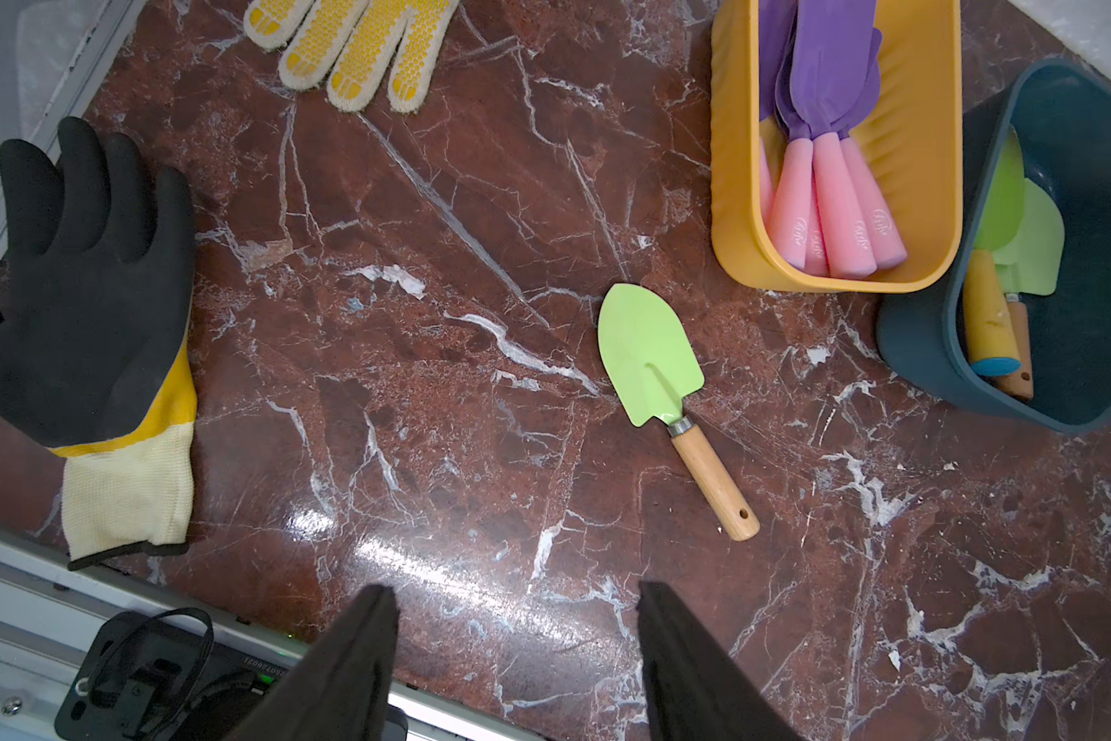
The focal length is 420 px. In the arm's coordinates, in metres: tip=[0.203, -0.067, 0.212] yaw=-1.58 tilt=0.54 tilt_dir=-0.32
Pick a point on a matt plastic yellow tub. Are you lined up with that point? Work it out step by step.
Matt plastic yellow tub: pixel (735, 193)
Spot straight below the gripper: (463, 458)
Error right in the image: about 0.184 m
Error up in the image: about 0.173 m
Image right, in the arm's axes = (cos(yaw), sin(yaw)) = (cos(-1.58), sin(-1.58)) = (-0.009, -1.000)
Image up, in the arm's axes = (-sin(yaw), cos(yaw)) = (1.000, -0.009)
Move = error right * image right + error up * image up = 0.184 * (-0.009, -1.000) + 0.173 * (1.000, -0.009) = (0.171, -0.186) m
Target = tip + move = (0.203, -0.067) + (0.171, -0.186) = (0.374, -0.253) m
Distance to move = sqrt(0.171^2 + (-0.186)^2) = 0.253 m
Lined up (within 0.02 m)? 0.253 >= 0.02, so no
